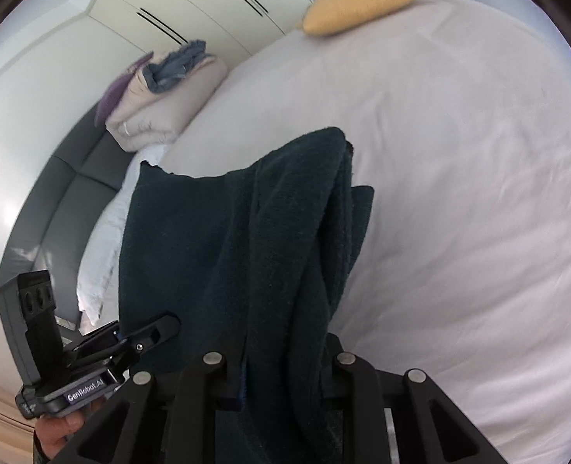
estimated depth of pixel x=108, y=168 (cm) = 114.2
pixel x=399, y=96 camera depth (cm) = 25.6
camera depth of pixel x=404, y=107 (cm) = 24.2
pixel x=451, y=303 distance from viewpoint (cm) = 12.0
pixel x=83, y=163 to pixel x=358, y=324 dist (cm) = 163.6
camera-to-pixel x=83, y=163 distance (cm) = 102.1
